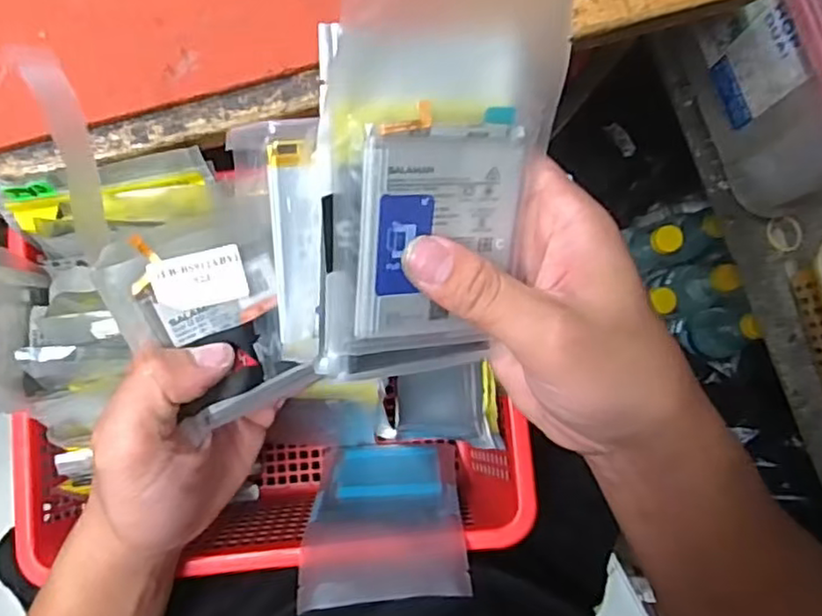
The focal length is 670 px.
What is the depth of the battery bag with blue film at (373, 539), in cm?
36.1
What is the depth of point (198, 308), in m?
0.267
